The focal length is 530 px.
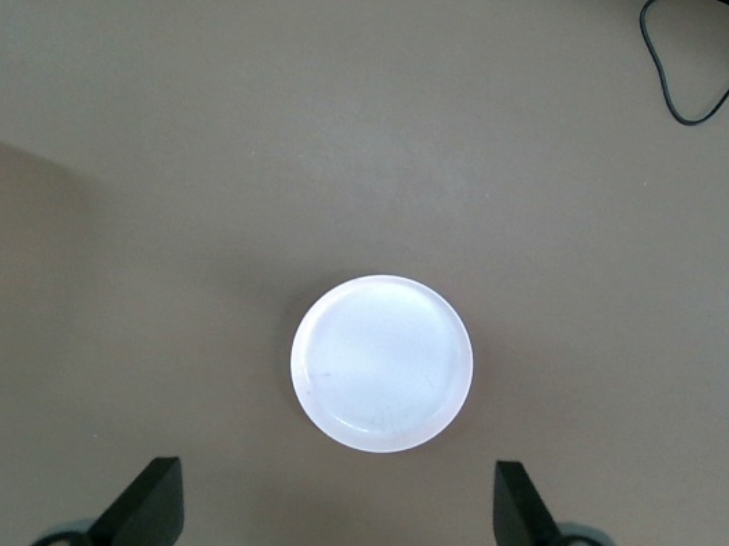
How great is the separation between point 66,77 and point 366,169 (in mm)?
320

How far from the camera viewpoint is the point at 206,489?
1.897 ft

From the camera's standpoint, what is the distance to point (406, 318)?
1.797 ft

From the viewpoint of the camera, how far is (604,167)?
0.530 metres

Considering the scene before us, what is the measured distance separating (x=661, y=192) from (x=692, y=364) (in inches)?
7.26

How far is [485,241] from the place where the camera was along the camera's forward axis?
54.2cm

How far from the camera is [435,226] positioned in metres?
0.543

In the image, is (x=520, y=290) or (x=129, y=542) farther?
(x=520, y=290)

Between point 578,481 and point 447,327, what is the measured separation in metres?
0.223

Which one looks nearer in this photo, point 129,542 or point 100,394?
point 129,542

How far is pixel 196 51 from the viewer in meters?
0.538

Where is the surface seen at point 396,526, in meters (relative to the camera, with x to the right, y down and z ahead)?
(0.035, 0.277, 0.572)

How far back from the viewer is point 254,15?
533mm

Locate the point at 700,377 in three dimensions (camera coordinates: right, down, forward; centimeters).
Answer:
(35.5, 11.0, 54.3)

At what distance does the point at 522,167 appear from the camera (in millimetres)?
534

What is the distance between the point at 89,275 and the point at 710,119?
657 mm

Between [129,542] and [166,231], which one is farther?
[166,231]

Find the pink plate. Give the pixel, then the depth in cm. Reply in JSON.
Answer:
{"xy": [382, 363], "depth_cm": 55.4}
